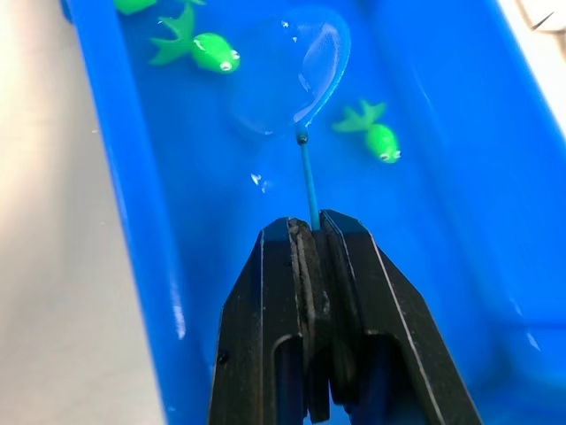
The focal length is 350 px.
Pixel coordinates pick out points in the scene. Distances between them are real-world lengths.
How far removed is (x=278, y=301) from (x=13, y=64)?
16.5 cm

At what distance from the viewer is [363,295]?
0.197ft

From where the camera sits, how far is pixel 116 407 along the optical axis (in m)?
0.124

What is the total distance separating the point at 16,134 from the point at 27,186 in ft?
0.077

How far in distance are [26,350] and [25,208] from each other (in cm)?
5.3

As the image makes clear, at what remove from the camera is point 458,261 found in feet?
0.633

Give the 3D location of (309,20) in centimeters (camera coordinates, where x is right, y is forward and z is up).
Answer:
(1.3, 17.0, 9.3)

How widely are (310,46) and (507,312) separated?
17.2cm

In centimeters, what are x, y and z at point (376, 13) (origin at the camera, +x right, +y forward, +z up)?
(5.8, 21.6, 12.3)

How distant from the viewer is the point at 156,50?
0.160 m

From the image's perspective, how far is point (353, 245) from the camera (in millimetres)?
71

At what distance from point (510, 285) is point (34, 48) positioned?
0.845ft

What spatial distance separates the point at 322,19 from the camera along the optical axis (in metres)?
0.166

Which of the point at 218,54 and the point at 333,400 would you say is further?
the point at 218,54

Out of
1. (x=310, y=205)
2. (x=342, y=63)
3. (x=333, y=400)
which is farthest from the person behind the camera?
(x=342, y=63)

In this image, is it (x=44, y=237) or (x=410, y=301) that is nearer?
(x=410, y=301)

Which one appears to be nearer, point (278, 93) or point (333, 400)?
point (333, 400)

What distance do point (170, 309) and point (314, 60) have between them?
132mm

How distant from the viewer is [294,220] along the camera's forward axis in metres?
0.085

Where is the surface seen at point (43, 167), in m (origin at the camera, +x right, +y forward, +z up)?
(-0.098, 0.140, 0.017)

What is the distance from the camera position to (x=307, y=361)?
0.200 feet

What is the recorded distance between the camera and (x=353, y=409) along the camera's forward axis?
0.063 m

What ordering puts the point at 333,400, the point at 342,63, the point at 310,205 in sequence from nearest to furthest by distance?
the point at 333,400 < the point at 310,205 < the point at 342,63
